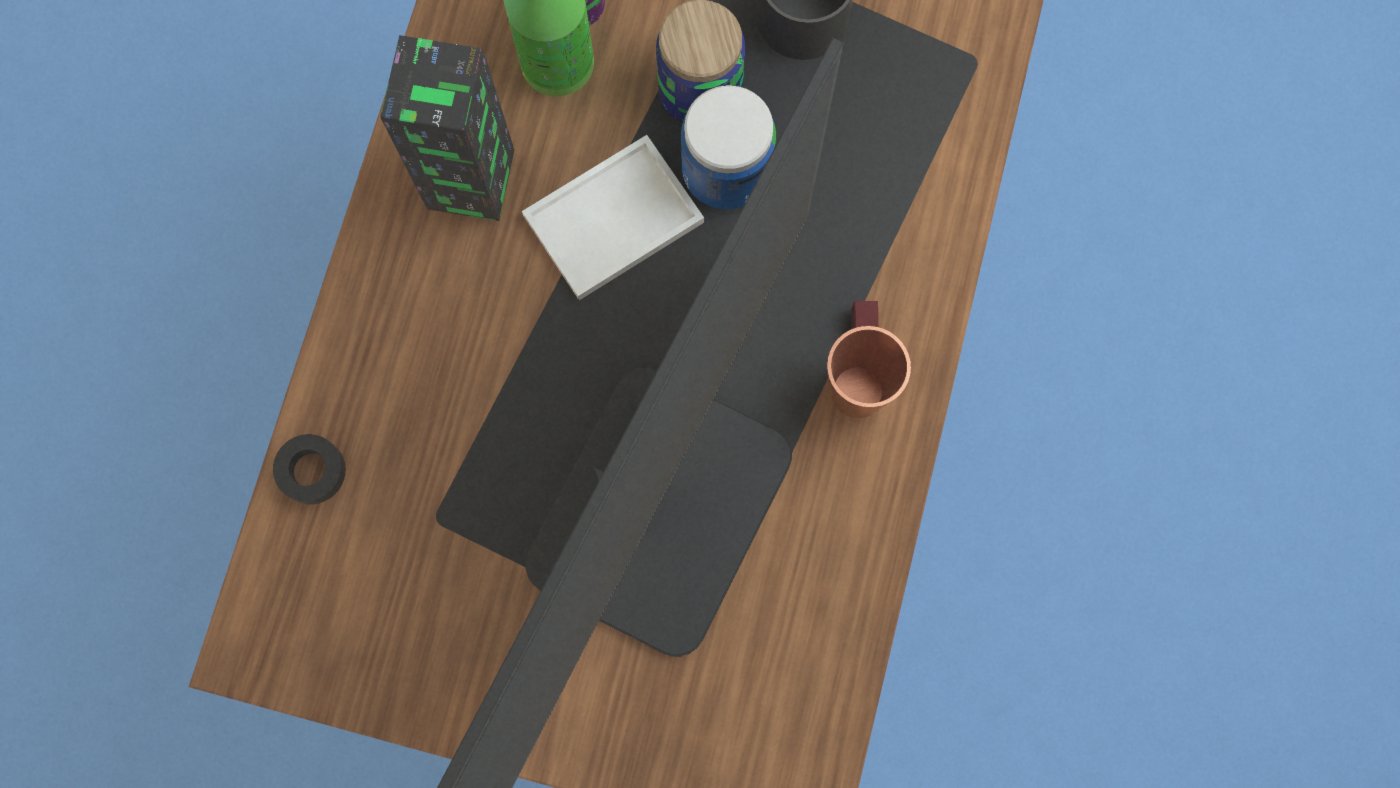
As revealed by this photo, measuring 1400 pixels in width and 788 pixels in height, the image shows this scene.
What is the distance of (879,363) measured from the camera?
53.75 inches

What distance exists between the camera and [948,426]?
2.154 meters

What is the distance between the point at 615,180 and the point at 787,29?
20.8 cm

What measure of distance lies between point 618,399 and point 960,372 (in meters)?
0.904

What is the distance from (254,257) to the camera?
2.208 metres

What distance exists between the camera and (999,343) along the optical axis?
218.0 cm

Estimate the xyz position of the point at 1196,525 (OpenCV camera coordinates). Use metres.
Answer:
(0.679, 0.180, 2.124)

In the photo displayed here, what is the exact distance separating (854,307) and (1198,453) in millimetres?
958

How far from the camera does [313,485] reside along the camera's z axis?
1.354 metres

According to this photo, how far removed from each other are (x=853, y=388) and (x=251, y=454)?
3.523 ft

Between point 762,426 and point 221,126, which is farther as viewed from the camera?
point 221,126

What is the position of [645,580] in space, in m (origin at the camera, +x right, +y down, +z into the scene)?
(-0.047, 0.162, 1.345)

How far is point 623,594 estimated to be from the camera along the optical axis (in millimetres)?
1342

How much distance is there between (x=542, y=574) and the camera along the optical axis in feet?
4.415

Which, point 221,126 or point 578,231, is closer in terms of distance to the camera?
point 578,231

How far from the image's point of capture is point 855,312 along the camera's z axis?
1377 mm
